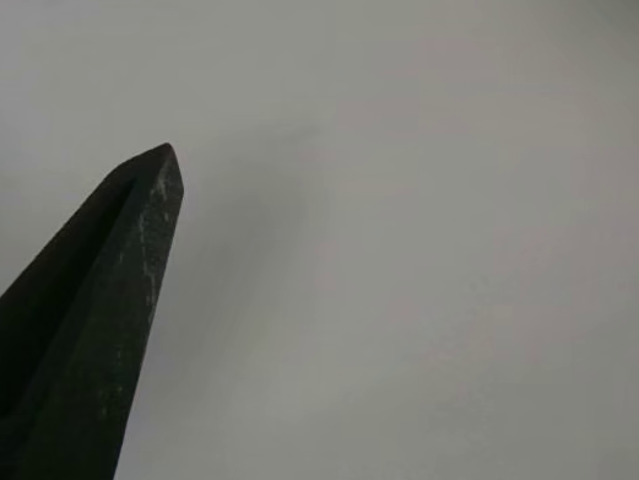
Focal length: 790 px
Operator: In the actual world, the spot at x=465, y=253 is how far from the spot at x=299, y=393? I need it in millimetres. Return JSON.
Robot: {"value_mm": 68}
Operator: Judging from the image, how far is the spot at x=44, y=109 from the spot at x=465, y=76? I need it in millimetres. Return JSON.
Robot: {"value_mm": 134}
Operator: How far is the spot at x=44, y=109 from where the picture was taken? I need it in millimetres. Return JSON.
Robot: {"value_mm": 255}
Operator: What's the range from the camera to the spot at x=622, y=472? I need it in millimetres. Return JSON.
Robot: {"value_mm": 244}
